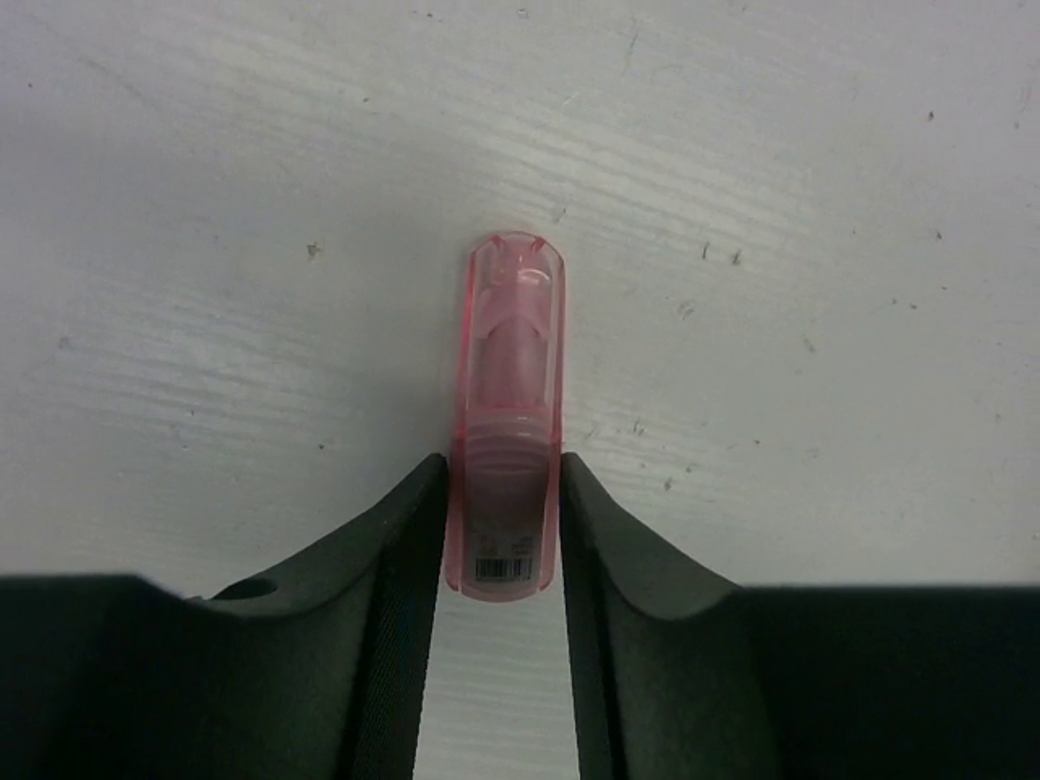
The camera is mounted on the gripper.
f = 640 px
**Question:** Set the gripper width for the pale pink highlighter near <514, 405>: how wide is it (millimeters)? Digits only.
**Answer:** 25

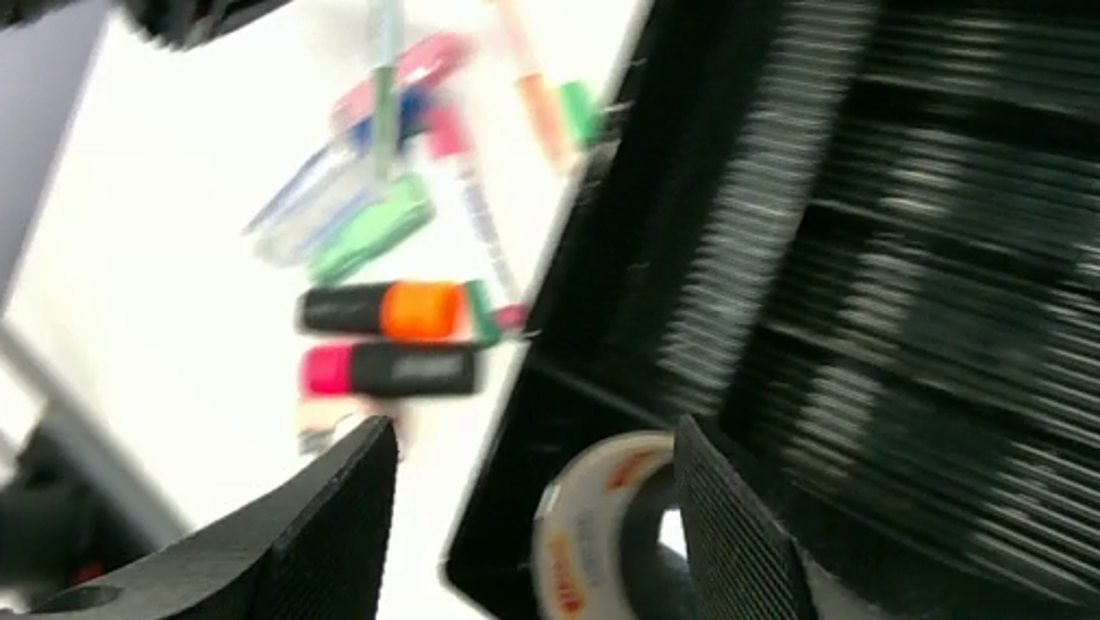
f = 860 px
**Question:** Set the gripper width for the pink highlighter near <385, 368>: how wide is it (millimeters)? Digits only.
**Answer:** 26

